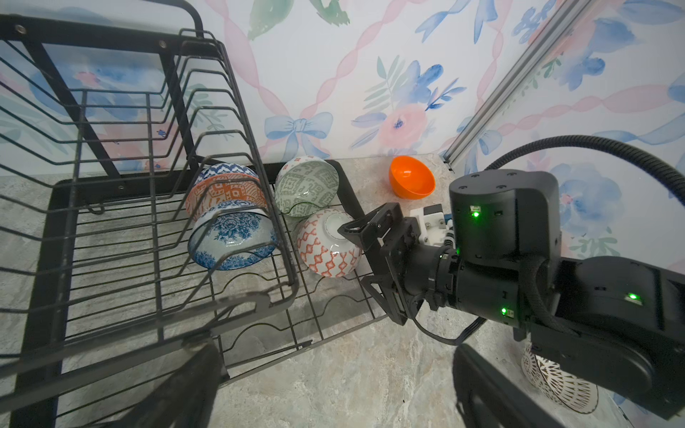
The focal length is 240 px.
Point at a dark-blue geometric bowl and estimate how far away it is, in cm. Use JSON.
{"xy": [227, 170], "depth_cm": 32.3}
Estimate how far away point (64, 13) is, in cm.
26.5
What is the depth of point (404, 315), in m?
0.295
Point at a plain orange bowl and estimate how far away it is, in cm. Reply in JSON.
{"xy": [412, 177], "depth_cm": 57.7}
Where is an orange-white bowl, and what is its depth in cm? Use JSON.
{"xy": [325, 248], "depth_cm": 36.7}
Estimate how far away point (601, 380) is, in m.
0.149
